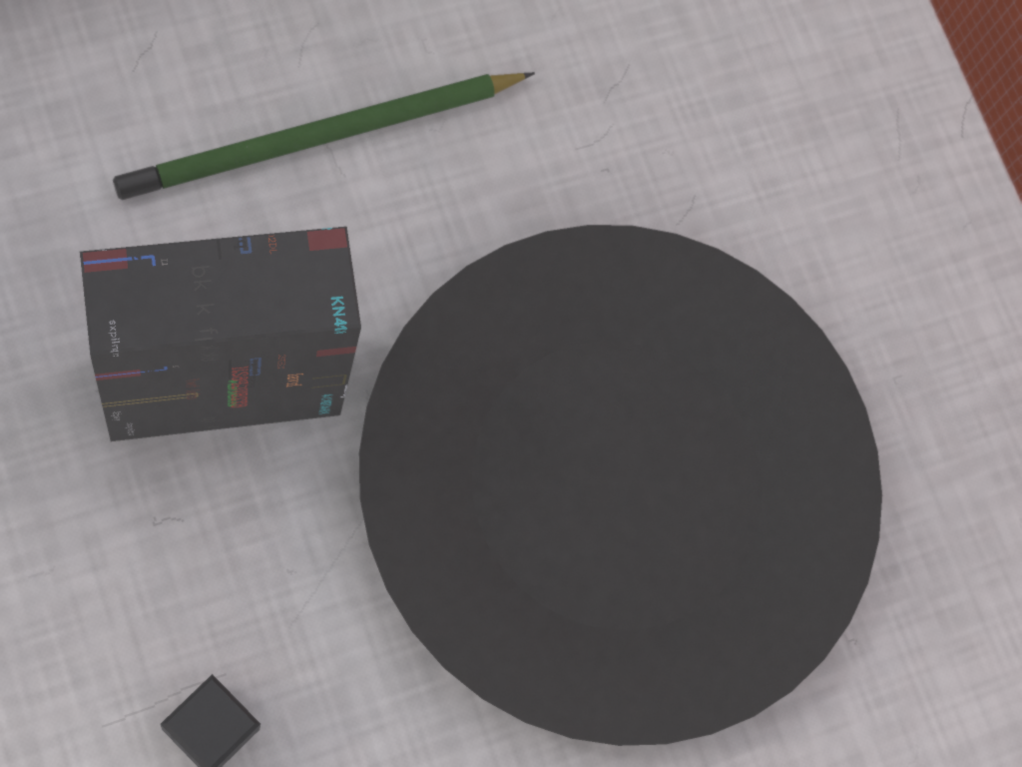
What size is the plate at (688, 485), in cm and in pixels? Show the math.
True size ≈ 16.9 cm
Opposite edges: (359, 485), (880, 485)
Apparent size = 880 - 359 = 521 px
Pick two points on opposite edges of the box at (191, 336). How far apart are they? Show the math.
True size ≈ 7.2 cm
Opposite edges: (89, 347), (359, 318)
Apparent size = sqrt((359 - 89)^2 + (347 - 318)^2) = 272 px
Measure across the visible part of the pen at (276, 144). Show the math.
True size ≈ 14.8 cm
Opposite edges: (114, 189), (534, 73)
Apparent size = sqrt((534 - 114)^2 + (189 - 73)^2) = 436 px
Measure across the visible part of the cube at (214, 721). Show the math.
True size ≈ 2.1 cm
Opposite edges: (183, 752), (237, 700)
Apparent size = sqrt((237 - 183)^2 + (752 - 700)^2) = 75 px
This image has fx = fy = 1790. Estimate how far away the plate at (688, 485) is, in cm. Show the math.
Distance = focal length * true size / apparent size = 1790 * 16.9 / 521 = 58.1 cm
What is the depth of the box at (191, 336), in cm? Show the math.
Distance = focal length * true size / apparent size = 1790 * 7.2 / 272 = 47.4 cm
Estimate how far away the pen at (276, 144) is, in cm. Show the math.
Distance = focal length * true size / apparent size = 1790 * 14.8 / 436 = 60.8 cm
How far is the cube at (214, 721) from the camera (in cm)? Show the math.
Distance = focal length * true size / apparent size = 1790 * 2.1 / 75 = 50.1 cm
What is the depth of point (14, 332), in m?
0.568
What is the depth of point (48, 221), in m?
0.579
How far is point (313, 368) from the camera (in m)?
0.519
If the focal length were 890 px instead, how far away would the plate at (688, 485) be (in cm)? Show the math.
Distance = focal length * true size / apparent size = 890 * 16.9 / 521 = 28.9 cm
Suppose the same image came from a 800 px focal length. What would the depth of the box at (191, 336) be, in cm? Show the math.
Distance = focal length * true size / apparent size = 800 * 7.2 / 272 = 21.2 cm
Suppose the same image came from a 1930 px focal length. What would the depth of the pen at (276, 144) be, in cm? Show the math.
Distance = focal length * true size / apparent size = 1930 * 14.8 / 436 = 65.5 cm
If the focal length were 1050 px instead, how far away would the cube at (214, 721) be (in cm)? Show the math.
Distance = focal length * true size / apparent size = 1050 * 2.1 / 75 = 29.4 cm
